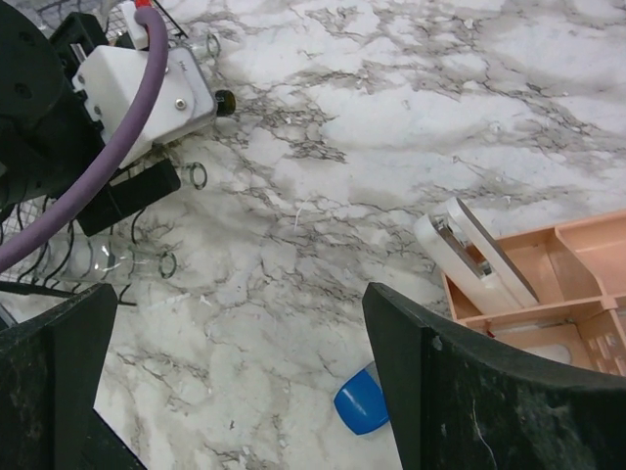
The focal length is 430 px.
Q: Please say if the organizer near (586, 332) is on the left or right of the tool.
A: right
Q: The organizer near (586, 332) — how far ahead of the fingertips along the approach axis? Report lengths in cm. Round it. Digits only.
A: 6
